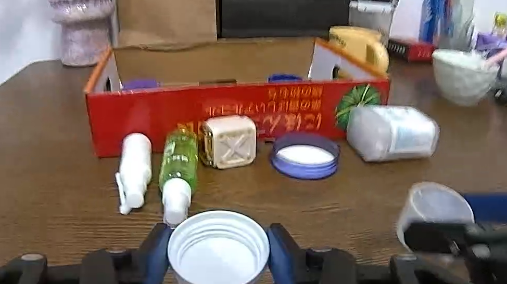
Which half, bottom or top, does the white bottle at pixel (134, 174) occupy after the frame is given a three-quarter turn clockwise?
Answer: bottom
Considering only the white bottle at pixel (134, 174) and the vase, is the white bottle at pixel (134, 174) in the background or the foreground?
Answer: the foreground
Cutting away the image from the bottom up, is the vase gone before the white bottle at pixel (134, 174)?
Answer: no
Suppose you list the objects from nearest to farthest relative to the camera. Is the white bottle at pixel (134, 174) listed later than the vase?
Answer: no
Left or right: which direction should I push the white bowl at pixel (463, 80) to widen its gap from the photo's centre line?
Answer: right
